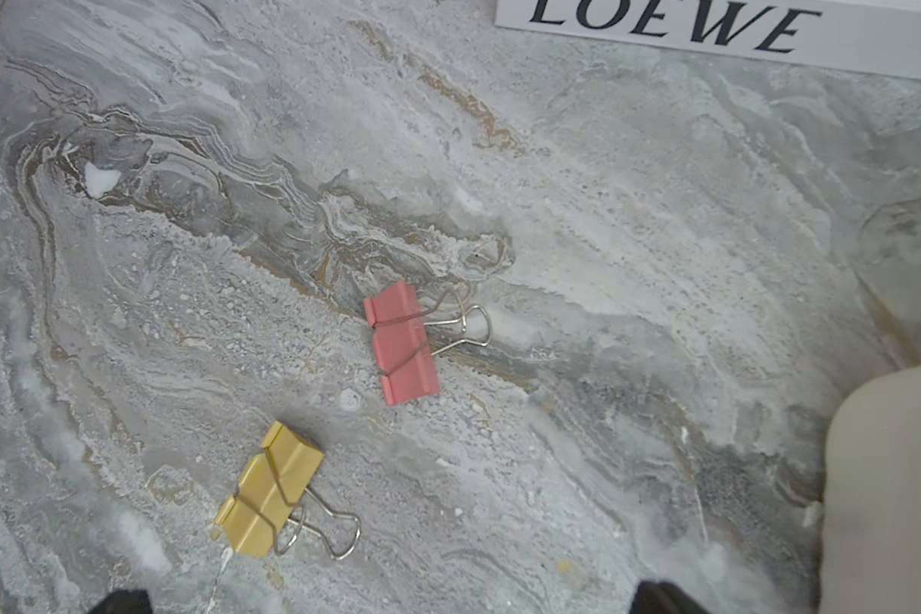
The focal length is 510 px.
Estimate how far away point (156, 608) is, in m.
0.228
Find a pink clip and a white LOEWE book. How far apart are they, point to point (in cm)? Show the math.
Pink clip: pixel (399, 344), depth ≈ 23.7 cm
White LOEWE book: pixel (779, 23), depth ≈ 25.2 cm
Difference across the image ≈ 24.0 cm
Depth difference = 25.2 - 23.7 = 1.5 cm
Distance = √(difference across the image² + depth difference²) = √(24.0² + 1.5²) = 24.0 cm
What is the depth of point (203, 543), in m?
0.234
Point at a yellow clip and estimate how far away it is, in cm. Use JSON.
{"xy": [269, 509], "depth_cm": 21.9}
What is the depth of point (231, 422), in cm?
24.5
